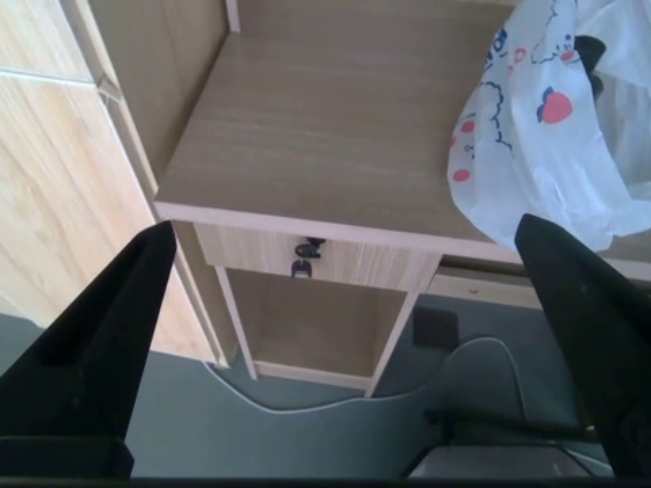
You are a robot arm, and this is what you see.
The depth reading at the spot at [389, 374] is 111 cm.
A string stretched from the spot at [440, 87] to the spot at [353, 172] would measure 20 cm.
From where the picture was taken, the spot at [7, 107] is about 45 cm away.
